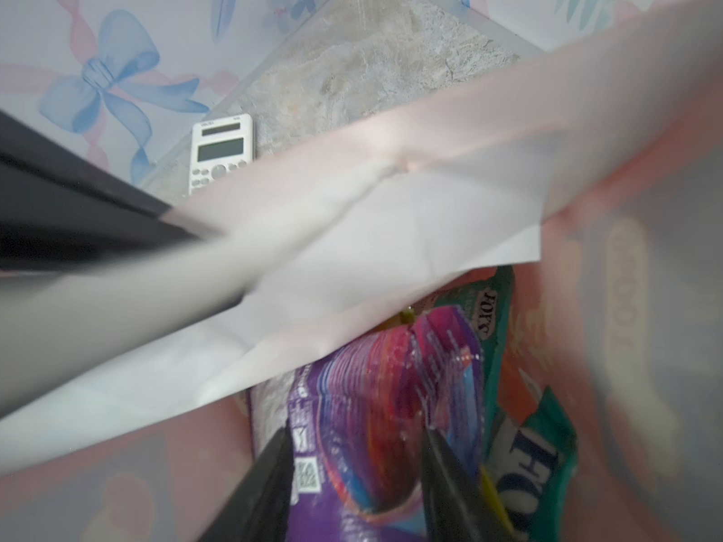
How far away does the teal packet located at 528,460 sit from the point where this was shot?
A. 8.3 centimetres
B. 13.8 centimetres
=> B
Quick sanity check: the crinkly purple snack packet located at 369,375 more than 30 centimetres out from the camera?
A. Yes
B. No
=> B
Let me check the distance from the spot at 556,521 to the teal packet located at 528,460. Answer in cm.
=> 2.2 centimetres.
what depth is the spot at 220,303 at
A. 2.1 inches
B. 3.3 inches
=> B
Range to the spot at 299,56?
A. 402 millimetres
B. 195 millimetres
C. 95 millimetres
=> A
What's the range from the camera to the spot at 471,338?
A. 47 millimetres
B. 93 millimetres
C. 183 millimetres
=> B
